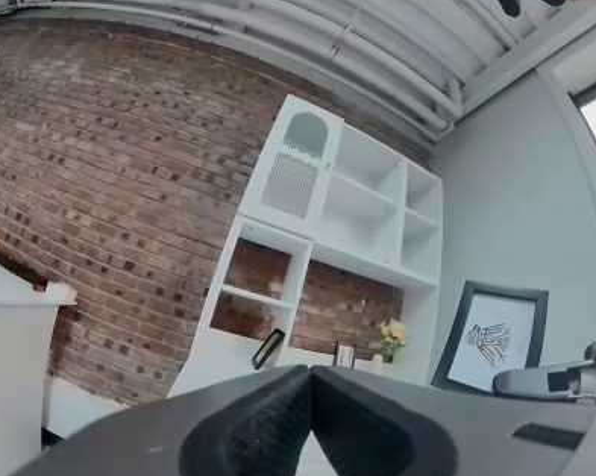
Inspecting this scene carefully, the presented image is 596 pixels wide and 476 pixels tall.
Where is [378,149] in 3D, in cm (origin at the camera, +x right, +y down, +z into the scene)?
(41.5, -46.7, 111.6)

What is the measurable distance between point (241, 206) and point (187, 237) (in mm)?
386

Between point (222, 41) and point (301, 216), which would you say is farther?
point (222, 41)

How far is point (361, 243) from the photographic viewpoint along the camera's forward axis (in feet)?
3.853

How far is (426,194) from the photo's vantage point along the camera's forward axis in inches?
49.71

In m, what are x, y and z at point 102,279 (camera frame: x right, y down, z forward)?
(-0.841, 0.170, 0.808)

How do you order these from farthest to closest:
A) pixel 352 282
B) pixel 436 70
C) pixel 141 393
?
pixel 436 70 > pixel 352 282 > pixel 141 393

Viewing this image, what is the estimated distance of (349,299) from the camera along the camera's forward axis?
1164mm

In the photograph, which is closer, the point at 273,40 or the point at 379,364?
the point at 379,364

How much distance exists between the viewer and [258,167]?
0.826 meters

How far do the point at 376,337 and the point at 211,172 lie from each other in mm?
1241

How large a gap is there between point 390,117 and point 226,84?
48.73 inches

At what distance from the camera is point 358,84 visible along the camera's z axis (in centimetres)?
142.3

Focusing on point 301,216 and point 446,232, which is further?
point 446,232

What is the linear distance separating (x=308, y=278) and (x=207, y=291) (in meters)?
0.482

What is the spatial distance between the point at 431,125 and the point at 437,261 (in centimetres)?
117.3

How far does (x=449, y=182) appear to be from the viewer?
1535 mm

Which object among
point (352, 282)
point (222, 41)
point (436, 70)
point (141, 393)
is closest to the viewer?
point (141, 393)

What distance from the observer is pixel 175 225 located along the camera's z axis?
972 mm

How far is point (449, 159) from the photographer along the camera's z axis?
5.235 ft

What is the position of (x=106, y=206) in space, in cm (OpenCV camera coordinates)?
(-87.5, -15.0, 88.0)

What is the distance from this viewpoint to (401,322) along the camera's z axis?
3.693 ft

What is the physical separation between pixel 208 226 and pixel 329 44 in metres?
1.392
